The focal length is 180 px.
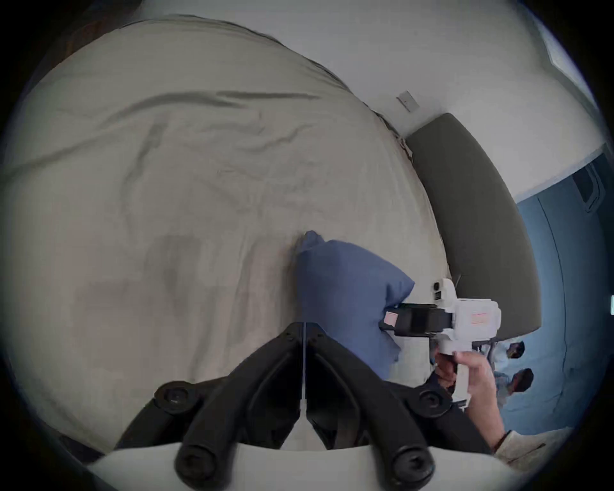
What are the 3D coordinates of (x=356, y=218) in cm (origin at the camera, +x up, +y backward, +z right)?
(5.2, -32.9, 9.2)

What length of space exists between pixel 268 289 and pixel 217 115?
0.842ft

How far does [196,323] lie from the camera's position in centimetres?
13.0

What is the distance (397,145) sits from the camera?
0.949 meters

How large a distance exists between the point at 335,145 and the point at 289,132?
0.455ft

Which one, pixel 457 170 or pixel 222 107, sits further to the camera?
pixel 457 170

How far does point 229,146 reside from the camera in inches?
7.96

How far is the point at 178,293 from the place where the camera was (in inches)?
5.01

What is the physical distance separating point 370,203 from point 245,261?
12.33 inches

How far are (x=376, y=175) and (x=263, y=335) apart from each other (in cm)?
49.8

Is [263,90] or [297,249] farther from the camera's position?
[263,90]

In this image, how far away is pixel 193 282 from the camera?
5.46 inches

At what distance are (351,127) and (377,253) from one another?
451 millimetres

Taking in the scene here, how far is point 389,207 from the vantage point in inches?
18.24

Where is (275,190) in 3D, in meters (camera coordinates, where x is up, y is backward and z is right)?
(0.073, -0.228, -0.042)

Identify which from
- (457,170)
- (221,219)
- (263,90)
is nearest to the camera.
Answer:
(221,219)

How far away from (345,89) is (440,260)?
1.070m

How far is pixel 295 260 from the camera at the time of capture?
0.217m

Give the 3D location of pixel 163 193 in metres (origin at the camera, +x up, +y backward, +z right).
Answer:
(0.052, -0.137, -0.141)

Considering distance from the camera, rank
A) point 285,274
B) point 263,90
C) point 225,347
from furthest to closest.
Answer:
point 263,90
point 285,274
point 225,347

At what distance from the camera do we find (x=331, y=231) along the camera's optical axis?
272 millimetres

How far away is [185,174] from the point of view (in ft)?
0.512

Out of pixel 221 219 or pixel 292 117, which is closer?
pixel 221 219
